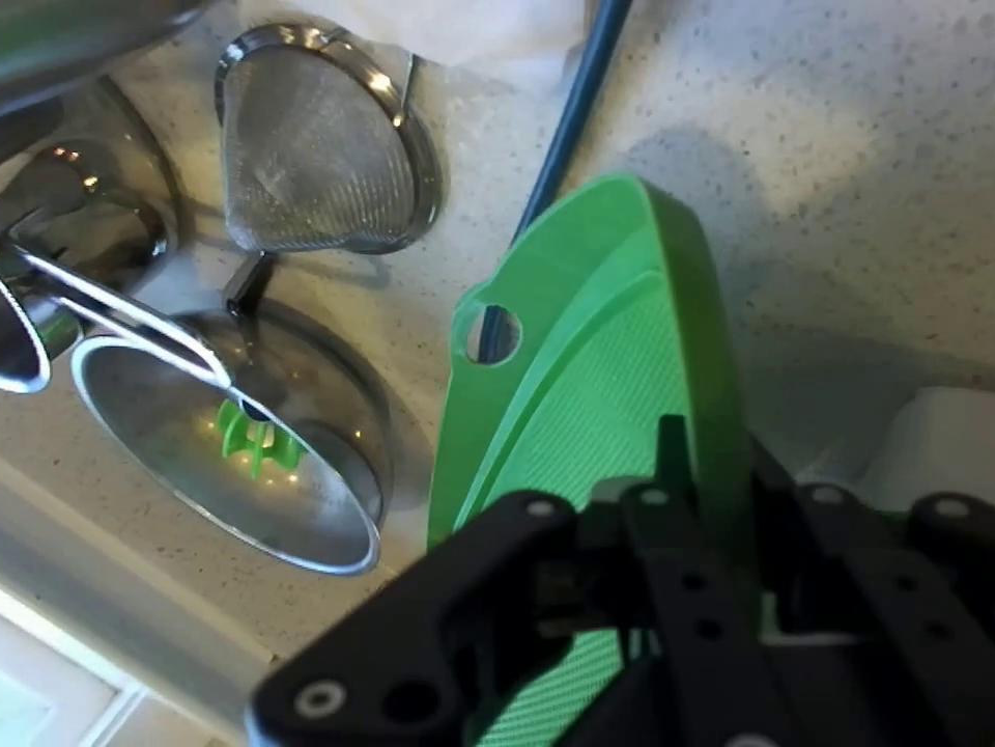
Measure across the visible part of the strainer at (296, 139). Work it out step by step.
Physical size ≈ 7.5 cm
Opposite edges: (222, 139), (429, 139)
Size in the image = 429 - 222 = 207 px
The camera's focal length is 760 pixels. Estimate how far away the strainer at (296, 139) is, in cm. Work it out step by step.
Depth = focal length × physical size / size in the image = 760 × 7.5 / 207 = 27.5 cm
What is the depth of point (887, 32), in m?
0.20
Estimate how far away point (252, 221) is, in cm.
26.9
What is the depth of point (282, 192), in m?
0.28
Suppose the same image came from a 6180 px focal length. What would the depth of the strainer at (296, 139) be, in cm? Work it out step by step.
Depth = focal length × physical size / size in the image = 6180 × 7.5 / 207 = 223.9 cm
